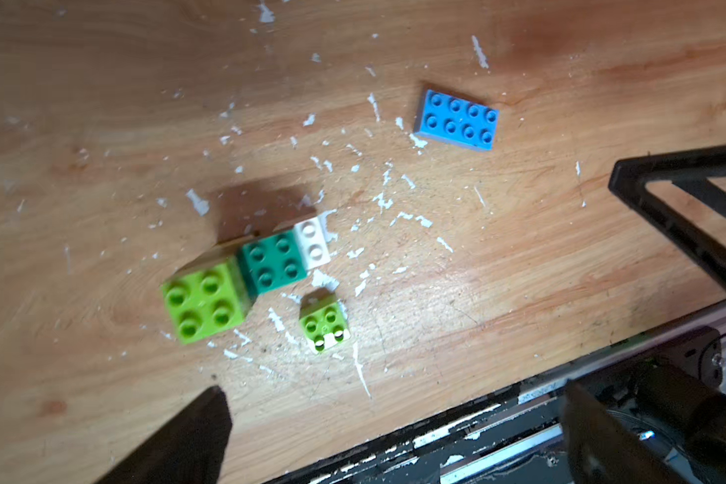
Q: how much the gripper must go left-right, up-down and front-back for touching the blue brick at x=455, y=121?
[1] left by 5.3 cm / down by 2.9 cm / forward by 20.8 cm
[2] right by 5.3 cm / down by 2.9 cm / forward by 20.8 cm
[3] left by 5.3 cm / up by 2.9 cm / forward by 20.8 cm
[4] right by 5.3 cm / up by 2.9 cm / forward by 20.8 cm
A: [4]
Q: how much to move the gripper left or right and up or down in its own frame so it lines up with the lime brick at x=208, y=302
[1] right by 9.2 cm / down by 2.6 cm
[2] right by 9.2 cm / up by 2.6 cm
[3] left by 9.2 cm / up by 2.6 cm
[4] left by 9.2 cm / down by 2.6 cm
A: [4]
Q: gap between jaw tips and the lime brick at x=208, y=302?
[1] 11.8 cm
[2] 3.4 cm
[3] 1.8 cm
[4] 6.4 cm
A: [1]
